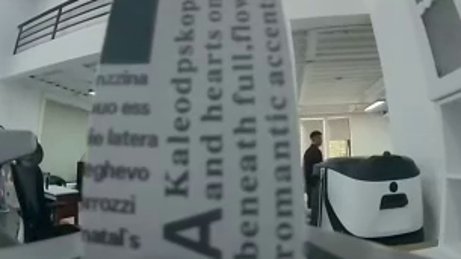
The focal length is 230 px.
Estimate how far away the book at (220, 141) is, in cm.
6.8
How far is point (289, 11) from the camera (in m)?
2.04
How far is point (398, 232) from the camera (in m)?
0.86
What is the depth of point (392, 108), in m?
1.48
